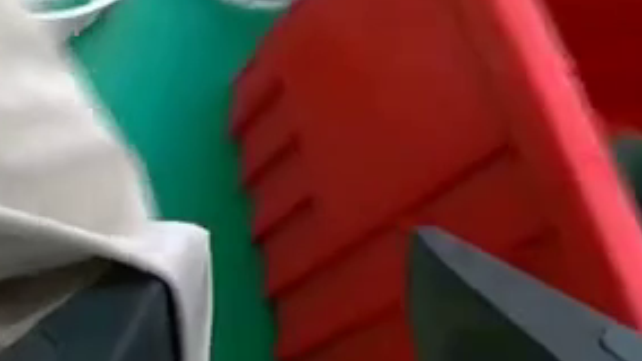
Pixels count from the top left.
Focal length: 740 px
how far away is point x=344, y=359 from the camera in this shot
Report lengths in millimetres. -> 328 mm
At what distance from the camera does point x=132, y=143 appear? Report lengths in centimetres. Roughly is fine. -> 37 cm
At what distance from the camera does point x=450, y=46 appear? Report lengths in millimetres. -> 278 mm
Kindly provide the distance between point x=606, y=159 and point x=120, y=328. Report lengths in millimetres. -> 187 mm
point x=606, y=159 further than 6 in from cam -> yes
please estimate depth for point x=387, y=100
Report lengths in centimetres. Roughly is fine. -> 31 cm
